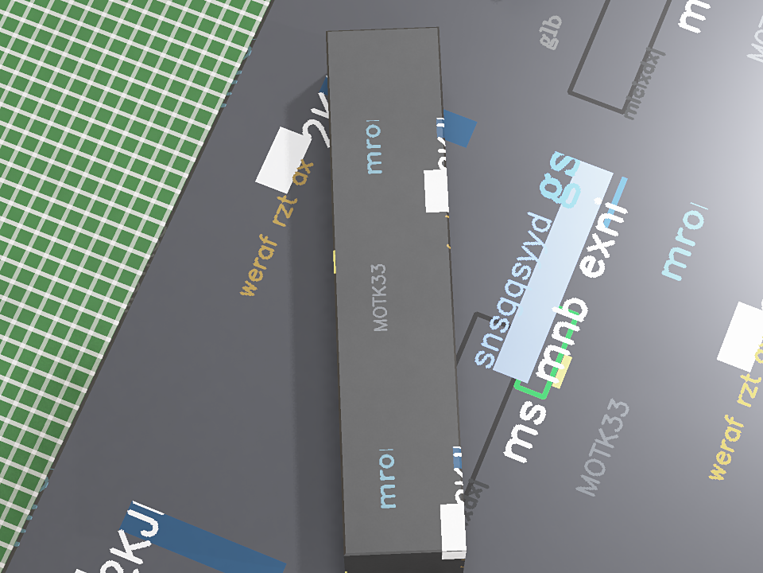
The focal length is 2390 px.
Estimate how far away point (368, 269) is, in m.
0.933
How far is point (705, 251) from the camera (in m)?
0.978
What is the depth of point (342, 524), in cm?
90.0
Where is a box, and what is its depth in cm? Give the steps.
Position in the image: (394, 304)
Opposite edges: (335, 303), (452, 299)
Span in pixels = √((452 - 335)² + (303 - 299)²) = 117 px
Actual span ≈ 4.5 cm
Depth = focal length × actual span / span in pixels = 2390 × 4.5 / 117 = 91.9 cm
